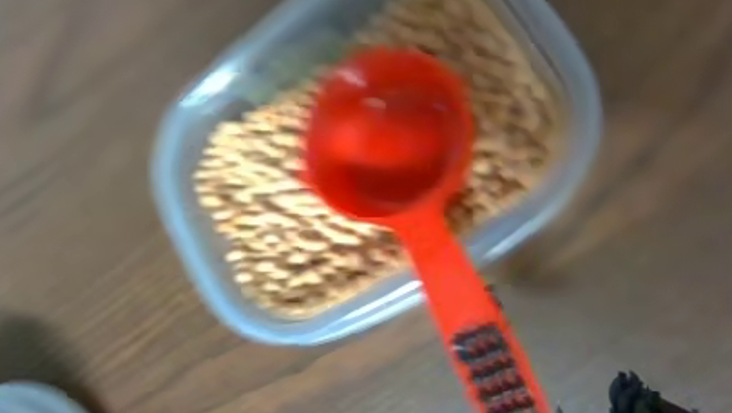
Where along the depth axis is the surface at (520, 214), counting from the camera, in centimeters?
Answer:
Its depth is about 20.5 cm.
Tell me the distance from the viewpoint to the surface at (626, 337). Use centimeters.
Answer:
25.4 cm from the camera.
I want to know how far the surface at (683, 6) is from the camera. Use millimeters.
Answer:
Estimated at 263 mm.
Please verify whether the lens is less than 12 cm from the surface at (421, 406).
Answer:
no
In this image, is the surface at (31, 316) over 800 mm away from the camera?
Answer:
no
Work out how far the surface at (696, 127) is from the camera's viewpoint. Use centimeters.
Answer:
Somewhere near 25.6 cm.
